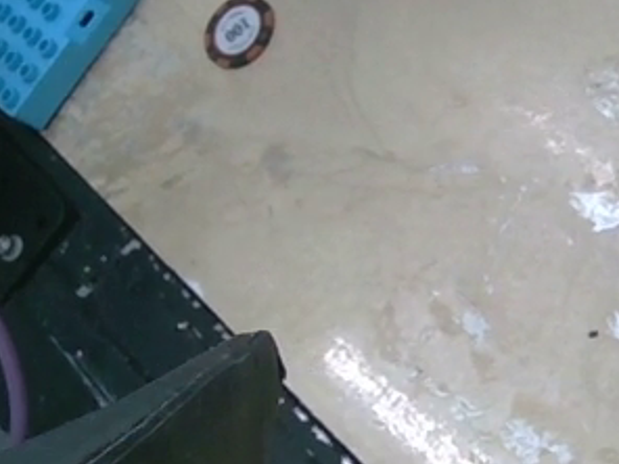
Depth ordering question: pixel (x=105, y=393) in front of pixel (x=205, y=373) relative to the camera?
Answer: no
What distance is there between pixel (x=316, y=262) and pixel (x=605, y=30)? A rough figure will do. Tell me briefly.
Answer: About 16 cm.
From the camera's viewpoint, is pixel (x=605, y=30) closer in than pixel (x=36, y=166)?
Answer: yes
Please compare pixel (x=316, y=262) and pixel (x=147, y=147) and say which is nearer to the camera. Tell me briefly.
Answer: That would be pixel (x=316, y=262).
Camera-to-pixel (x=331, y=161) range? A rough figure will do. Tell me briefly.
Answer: Roughly 42 cm.
